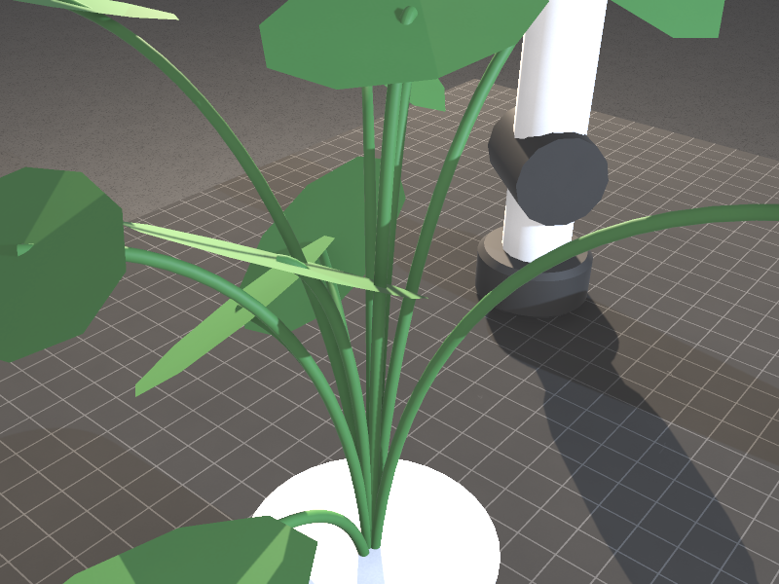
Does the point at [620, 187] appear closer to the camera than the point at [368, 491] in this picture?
No
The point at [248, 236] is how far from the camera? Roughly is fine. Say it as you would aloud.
Sixty-nine centimetres
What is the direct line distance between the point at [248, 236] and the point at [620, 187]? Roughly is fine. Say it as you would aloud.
Thirty-two centimetres
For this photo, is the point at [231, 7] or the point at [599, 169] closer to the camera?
The point at [599, 169]
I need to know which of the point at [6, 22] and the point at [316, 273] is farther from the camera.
The point at [6, 22]
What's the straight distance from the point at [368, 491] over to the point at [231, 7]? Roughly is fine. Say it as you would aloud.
Four hundred thirty-eight centimetres
